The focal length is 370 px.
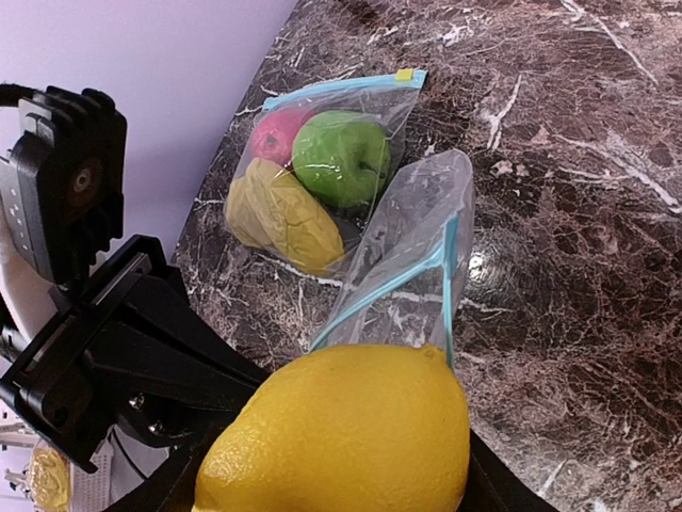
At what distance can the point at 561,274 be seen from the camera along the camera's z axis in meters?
0.186

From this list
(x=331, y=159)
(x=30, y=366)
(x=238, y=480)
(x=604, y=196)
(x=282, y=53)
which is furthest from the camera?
(x=282, y=53)

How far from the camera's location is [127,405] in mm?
118

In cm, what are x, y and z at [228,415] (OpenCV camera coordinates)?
(-4.0, 6.1, 12.9)

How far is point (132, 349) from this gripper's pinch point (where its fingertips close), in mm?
73

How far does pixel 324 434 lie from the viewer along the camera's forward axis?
0.206 ft

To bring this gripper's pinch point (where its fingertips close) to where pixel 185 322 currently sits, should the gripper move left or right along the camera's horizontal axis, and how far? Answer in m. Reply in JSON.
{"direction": "left", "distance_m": 0.054}

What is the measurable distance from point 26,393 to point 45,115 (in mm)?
87

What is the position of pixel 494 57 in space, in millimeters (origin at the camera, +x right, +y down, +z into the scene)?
(136, -166, 252)

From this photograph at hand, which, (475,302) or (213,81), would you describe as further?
(213,81)

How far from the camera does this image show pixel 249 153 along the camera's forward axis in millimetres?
327

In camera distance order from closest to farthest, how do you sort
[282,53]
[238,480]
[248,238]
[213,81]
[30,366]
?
1. [238,480]
2. [30,366]
3. [248,238]
4. [282,53]
5. [213,81]

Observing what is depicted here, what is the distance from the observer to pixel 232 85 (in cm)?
60.5

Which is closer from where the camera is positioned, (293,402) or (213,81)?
(293,402)

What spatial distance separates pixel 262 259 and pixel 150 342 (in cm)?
28.4

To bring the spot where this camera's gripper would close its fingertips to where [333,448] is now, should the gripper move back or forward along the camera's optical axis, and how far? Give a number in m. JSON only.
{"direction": "back", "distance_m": 0.032}

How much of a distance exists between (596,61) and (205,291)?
19.58 inches

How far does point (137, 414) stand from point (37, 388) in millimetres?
45

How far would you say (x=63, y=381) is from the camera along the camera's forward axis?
3.68 inches

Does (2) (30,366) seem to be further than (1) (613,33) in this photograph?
No

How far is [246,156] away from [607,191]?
29.7cm

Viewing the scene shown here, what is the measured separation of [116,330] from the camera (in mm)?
112

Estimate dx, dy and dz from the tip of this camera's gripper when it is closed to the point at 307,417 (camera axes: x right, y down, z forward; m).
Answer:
(-0.005, -0.021, -0.028)

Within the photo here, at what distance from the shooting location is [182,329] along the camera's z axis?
12.4 cm

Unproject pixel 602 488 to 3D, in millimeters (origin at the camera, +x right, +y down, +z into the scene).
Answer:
(146, 124, 131)

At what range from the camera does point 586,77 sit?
0.633 ft
